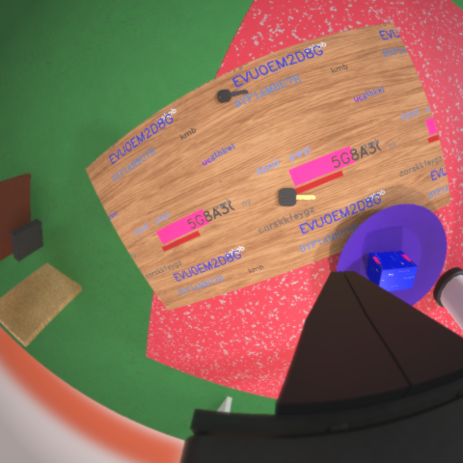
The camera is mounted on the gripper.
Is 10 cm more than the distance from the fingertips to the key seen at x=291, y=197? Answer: Nope
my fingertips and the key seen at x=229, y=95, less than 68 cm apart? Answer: Yep
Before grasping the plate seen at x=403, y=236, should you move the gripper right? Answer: Yep
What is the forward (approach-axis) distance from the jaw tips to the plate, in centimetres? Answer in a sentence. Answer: To be level with the plate, the gripper must still advance 24.3 cm.
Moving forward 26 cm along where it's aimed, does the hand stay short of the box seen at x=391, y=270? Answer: Nope
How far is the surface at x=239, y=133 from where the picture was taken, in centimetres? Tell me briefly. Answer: The depth at the surface at x=239, y=133 is 31.1 cm.
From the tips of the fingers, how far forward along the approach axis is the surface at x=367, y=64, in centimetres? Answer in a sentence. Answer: Along the tool axis, the surface at x=367, y=64 sits beyond the tool tip by 24.9 cm.
